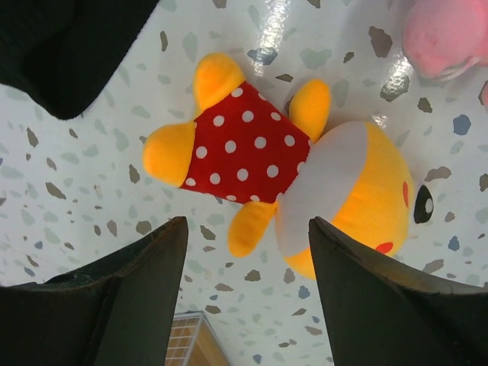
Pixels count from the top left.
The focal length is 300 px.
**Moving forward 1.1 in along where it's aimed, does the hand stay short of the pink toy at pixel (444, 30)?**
yes

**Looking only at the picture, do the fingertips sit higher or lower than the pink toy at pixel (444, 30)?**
lower

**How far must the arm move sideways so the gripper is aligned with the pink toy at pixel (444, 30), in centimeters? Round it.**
right 9 cm

